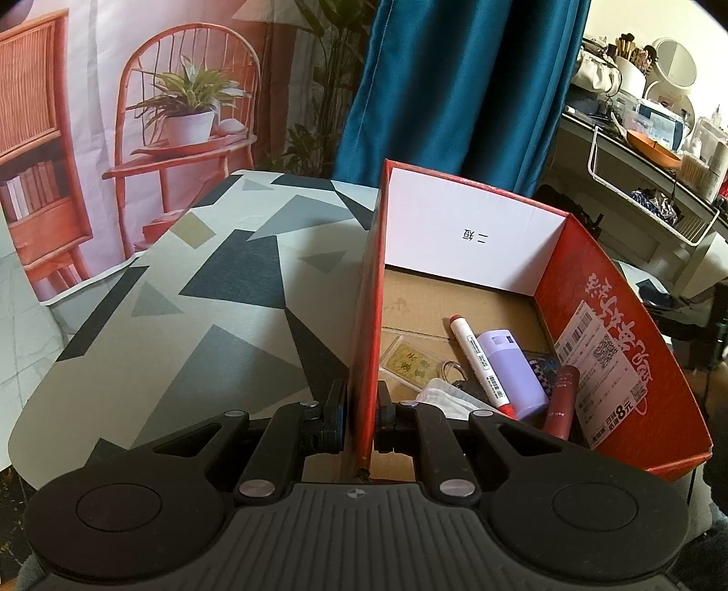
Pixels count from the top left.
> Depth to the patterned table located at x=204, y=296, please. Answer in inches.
~11.6 inches
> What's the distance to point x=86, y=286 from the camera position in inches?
~25.4 inches
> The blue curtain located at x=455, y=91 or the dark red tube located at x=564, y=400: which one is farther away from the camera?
The blue curtain
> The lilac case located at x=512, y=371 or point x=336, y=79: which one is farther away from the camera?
Point x=336, y=79
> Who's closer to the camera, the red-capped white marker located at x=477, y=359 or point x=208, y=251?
The red-capped white marker located at x=477, y=359
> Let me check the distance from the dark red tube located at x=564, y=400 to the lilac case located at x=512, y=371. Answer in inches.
~2.0 inches
